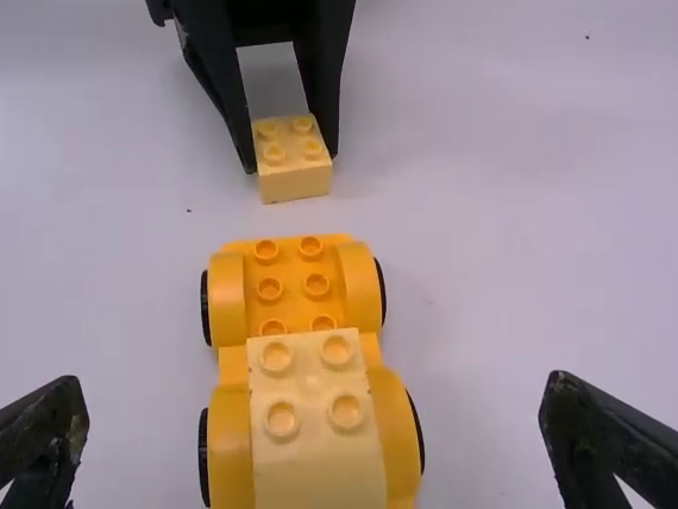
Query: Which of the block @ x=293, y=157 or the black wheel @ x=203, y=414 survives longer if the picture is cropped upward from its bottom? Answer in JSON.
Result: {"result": "the block"}
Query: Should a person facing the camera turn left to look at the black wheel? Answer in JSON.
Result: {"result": "no"}
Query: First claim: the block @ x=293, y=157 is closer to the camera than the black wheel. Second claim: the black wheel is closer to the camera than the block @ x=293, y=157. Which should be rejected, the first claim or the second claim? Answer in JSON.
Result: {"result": "the first claim"}
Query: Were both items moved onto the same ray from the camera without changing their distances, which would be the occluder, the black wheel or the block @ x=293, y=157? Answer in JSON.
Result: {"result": "the black wheel"}
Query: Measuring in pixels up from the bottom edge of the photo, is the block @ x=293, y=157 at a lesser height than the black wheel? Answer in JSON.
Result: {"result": "no"}
